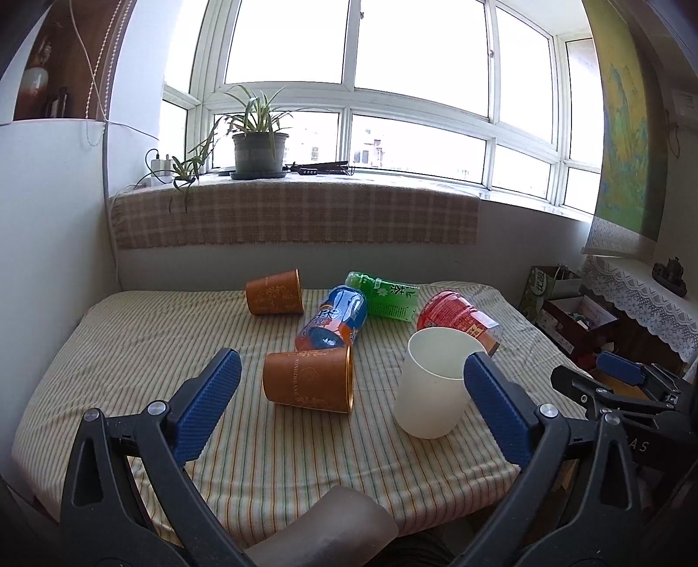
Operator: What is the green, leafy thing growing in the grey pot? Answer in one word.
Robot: Plant
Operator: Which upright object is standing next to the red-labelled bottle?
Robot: The white cup is standing next to the red-labelled bottle.
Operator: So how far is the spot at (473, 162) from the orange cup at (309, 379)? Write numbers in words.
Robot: One thousand five hundred sixty-eight millimetres.
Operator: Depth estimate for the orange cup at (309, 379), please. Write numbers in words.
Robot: Two hundred twenty-eight millimetres.
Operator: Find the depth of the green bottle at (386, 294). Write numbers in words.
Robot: Four hundred one millimetres.
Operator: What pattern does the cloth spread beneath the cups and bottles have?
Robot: It has thin, colourful stripes on a pale background.
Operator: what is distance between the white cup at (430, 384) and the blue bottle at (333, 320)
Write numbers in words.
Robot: One hundred forty-one millimetres.
